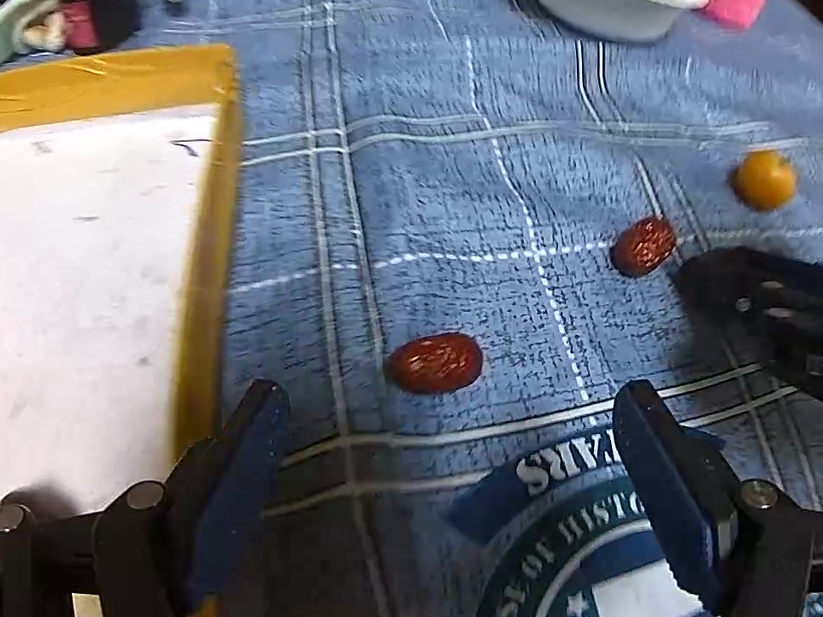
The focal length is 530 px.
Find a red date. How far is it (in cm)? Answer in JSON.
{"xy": [437, 363], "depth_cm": 15.9}
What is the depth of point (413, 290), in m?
0.19
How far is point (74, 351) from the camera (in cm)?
15.4
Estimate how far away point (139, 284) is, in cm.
17.6
